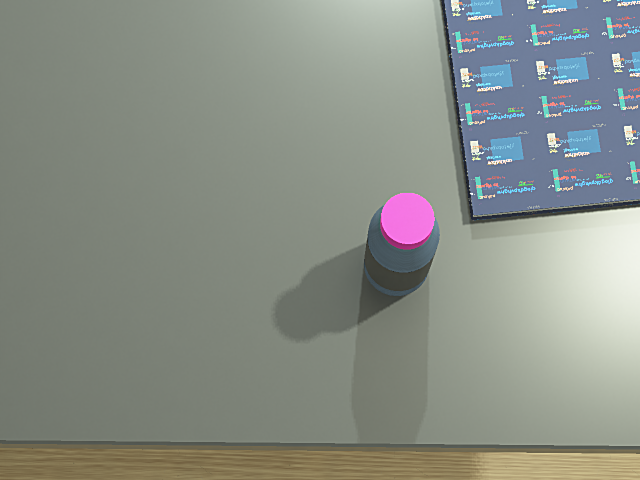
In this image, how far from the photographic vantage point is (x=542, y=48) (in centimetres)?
91.5

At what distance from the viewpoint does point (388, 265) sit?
2.673 ft

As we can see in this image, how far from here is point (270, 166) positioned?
90.8cm

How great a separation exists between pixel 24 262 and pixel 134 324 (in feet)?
0.270

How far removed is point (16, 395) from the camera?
87.0 cm

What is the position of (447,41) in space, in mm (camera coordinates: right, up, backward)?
(85, 133, -929)

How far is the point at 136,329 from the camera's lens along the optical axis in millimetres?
881

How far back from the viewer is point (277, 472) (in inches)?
59.80

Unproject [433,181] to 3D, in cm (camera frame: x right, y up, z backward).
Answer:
(7.4, 3.8, -90.6)

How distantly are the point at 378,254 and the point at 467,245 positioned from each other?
10.3cm

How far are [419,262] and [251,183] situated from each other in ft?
0.487

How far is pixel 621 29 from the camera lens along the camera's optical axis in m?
0.919

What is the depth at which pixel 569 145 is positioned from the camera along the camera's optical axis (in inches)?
35.38

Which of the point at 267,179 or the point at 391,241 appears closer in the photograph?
the point at 391,241

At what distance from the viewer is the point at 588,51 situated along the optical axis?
915 mm

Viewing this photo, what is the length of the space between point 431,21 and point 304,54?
8.8 cm

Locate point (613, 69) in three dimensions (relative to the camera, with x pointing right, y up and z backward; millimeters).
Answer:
(192, 112, -912)

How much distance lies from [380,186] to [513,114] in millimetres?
98

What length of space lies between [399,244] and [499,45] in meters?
0.199

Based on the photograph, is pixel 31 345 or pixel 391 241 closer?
pixel 391 241
